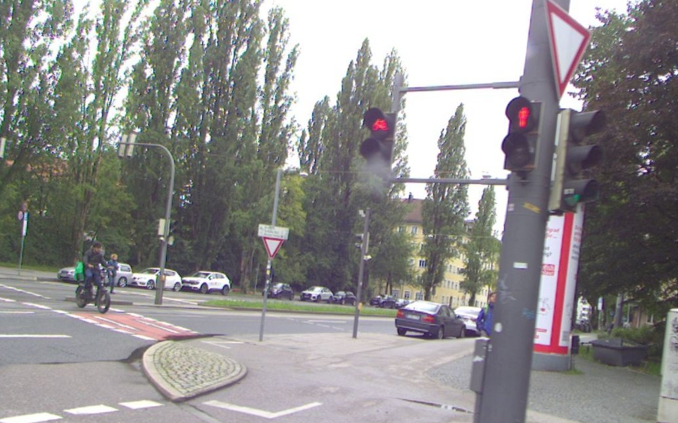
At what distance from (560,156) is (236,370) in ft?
19.4

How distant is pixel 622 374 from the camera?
1616 centimetres

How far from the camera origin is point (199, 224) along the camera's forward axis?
58.0 metres

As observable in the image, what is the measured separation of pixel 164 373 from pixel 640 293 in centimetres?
2079

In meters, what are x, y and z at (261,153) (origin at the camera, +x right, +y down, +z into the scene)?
(-5.99, -4.24, 51.53)

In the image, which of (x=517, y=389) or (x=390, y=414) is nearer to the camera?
(x=517, y=389)

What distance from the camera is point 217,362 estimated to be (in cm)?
1010

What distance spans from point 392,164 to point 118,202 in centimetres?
4779

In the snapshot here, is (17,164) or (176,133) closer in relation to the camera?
(17,164)

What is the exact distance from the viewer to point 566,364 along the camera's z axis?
587 inches

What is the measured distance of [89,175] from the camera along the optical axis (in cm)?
4697

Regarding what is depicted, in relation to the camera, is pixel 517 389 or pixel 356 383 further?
pixel 356 383

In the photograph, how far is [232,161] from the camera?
55.2m

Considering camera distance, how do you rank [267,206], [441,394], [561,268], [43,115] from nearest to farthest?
1. [441,394]
2. [561,268]
3. [43,115]
4. [267,206]

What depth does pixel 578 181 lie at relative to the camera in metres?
5.64

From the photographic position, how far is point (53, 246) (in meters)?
46.8

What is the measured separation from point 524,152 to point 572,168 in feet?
1.43

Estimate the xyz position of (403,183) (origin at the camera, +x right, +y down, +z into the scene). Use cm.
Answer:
(65, -26, 664)

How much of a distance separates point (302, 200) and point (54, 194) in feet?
120

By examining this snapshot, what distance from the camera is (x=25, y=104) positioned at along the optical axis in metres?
39.2

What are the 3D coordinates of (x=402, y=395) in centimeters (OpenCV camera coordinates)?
(94, 261, 931)

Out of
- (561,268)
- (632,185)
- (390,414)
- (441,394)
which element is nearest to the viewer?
(390,414)

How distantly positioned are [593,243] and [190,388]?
57.0 feet
